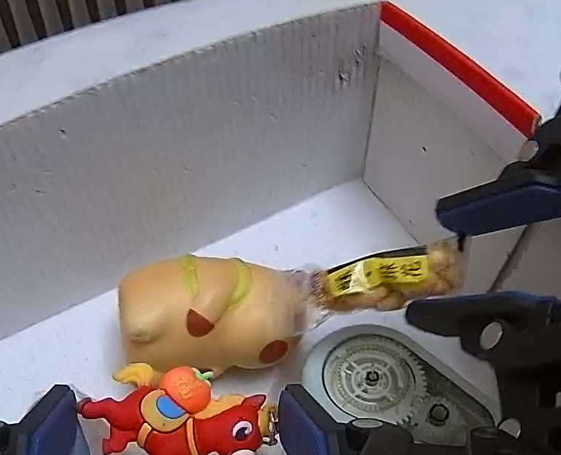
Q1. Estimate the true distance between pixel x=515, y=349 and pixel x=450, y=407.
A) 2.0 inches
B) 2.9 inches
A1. B

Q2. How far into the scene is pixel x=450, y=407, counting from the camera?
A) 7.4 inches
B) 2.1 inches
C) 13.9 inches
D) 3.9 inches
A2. A

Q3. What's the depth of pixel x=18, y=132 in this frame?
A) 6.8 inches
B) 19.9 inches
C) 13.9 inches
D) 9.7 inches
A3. A

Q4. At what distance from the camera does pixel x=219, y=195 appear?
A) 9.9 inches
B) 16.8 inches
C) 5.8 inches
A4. A

